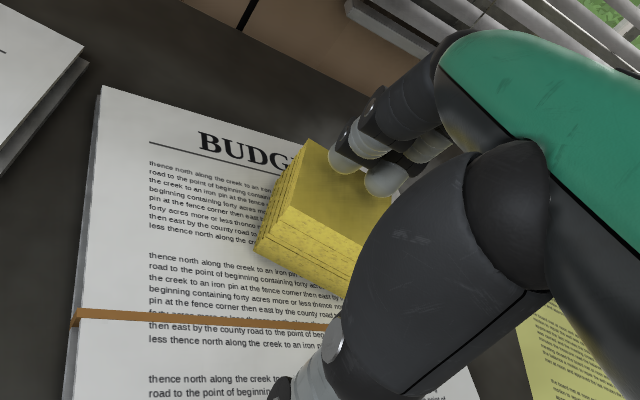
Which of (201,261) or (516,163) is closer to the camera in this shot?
(516,163)

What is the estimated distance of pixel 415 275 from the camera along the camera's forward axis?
0.332ft

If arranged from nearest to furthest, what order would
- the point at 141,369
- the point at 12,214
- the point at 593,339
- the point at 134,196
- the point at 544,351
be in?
the point at 593,339 < the point at 141,369 < the point at 12,214 < the point at 134,196 < the point at 544,351

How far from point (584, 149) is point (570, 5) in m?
0.47

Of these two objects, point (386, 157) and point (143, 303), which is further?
point (386, 157)

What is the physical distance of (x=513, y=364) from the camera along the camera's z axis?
34.3cm

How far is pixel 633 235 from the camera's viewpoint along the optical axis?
0.07 metres

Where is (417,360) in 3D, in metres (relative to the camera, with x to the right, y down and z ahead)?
(0.022, 0.036, 0.109)

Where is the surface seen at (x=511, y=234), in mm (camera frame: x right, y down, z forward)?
(35, 6, 90)

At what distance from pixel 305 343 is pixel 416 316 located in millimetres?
147

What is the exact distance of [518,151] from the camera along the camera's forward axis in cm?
9.5

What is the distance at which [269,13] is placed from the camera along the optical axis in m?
0.48

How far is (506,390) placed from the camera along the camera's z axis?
321 mm

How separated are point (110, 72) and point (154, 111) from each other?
4.6 cm

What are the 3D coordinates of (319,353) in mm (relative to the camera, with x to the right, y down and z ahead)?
(0, 43, 139)

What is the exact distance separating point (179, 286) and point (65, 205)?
2.62 inches

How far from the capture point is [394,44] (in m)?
0.47

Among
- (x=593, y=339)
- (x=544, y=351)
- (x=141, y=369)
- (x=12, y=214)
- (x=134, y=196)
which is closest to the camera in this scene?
(x=593, y=339)

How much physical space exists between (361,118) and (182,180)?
4.18 inches

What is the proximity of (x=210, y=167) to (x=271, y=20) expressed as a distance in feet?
0.85

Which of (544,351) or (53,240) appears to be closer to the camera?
(53,240)

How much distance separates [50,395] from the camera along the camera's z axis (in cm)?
17.9

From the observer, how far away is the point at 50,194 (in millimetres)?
228
